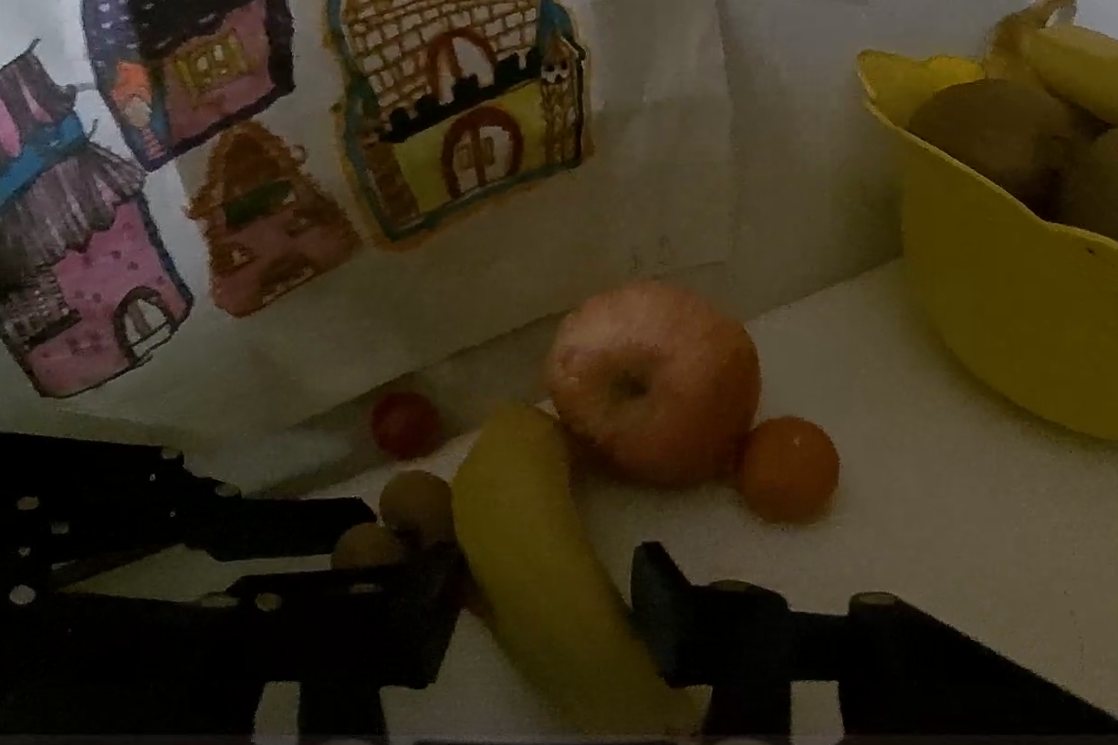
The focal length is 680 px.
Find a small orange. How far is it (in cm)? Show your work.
Location: (790, 467)
Opposite edges: (778, 523), (799, 418)
Apparent span = √((799 − 778)² + (523 − 418)²) = 107 px
Real span ≈ 3.3 cm
Distance from the camera = focal length × real span / apparent span = 680 × 3.3 / 107 = 21.0 cm
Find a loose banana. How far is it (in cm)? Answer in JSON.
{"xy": [548, 559], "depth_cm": 12.6}
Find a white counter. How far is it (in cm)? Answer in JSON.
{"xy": [949, 540], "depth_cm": 18.5}
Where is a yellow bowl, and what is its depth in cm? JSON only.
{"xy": [1040, 330], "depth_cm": 16.9}
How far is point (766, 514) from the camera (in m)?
0.20
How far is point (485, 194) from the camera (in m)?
0.21
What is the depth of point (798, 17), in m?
0.22
